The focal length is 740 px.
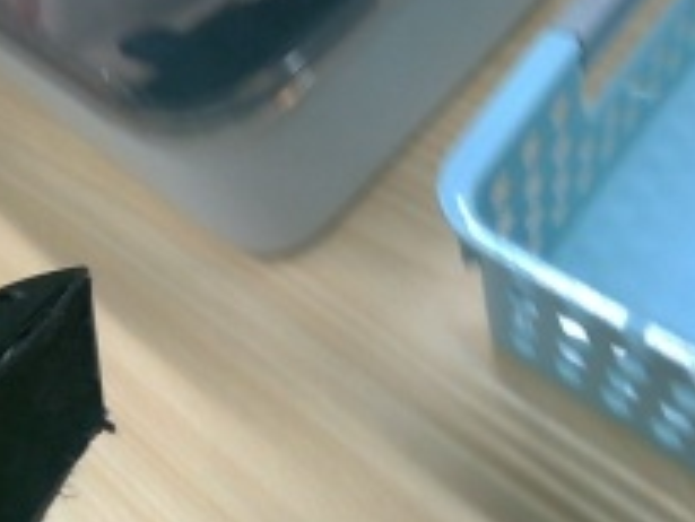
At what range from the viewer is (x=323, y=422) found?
23.8cm

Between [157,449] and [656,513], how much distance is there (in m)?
0.154

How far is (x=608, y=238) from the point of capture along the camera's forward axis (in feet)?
0.815

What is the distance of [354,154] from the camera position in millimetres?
251

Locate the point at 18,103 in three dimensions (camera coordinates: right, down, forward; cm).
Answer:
(-15.1, -7.3, 33.8)

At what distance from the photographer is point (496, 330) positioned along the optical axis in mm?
222

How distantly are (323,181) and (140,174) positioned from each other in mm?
80

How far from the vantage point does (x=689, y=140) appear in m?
0.261

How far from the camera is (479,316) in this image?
24.5 cm

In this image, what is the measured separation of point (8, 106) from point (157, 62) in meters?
0.159

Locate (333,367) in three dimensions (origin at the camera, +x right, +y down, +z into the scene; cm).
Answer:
(-0.4, 3.5, 24.6)

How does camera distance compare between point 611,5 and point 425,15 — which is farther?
point 425,15

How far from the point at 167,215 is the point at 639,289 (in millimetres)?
175

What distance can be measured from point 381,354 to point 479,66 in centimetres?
13.0

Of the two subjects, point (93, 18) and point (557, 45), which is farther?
point (93, 18)

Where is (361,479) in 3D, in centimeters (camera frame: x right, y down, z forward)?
(0.4, 6.7, 22.7)

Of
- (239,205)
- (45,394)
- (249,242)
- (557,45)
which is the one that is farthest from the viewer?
(249,242)

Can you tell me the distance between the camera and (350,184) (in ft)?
0.866

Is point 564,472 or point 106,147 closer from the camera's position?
point 564,472

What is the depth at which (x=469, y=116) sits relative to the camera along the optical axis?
0.287 meters

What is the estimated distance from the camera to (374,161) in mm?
268

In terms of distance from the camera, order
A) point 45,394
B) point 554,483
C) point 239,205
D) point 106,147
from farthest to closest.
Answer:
1. point 106,147
2. point 239,205
3. point 554,483
4. point 45,394

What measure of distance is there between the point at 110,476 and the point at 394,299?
111 millimetres
